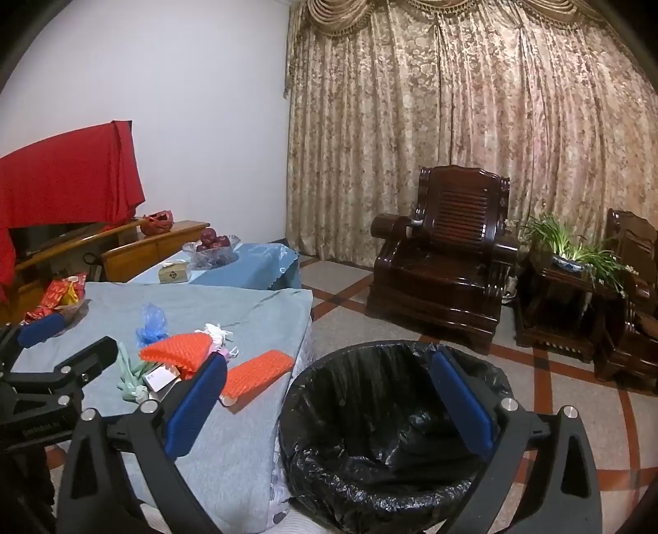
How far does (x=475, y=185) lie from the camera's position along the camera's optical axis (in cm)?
150.6

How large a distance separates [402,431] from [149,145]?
222.3 cm

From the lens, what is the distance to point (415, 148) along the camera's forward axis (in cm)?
179.9

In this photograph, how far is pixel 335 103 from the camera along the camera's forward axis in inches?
81.87

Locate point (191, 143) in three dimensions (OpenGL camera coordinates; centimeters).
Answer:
(-115.9, 114.7, -166.3)

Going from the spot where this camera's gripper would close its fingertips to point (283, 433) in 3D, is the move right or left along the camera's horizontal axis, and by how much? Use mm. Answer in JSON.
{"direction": "left", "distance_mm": 58}

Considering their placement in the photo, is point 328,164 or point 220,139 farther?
point 328,164

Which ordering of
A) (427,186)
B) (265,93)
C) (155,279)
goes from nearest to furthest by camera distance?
(155,279), (427,186), (265,93)

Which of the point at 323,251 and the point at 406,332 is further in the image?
the point at 323,251

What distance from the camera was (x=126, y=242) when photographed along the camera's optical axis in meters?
1.226

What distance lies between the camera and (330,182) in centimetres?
239.8

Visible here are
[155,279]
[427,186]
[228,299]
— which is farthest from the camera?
[427,186]

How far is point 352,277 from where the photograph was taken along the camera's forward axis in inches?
86.79

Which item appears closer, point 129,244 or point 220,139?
point 129,244

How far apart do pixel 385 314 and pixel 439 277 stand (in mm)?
476

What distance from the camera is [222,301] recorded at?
676 millimetres

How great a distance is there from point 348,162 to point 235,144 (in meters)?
1.112

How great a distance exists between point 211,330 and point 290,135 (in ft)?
8.786

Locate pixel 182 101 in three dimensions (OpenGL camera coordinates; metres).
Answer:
(-1.215, 1.484, -1.439)

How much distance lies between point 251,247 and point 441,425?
1137 millimetres

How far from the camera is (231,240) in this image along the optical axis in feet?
3.436

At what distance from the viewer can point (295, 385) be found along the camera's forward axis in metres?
0.365

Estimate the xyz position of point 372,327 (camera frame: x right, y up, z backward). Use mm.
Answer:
(258, -279, -1466)

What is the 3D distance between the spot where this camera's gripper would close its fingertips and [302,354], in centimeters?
36.7

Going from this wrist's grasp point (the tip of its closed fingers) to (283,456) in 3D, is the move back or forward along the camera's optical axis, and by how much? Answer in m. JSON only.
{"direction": "forward", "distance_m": 0.129}

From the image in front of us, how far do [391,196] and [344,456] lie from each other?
2.109m

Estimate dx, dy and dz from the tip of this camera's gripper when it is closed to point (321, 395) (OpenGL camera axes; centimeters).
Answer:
(-1.4, -15.0, -25.0)
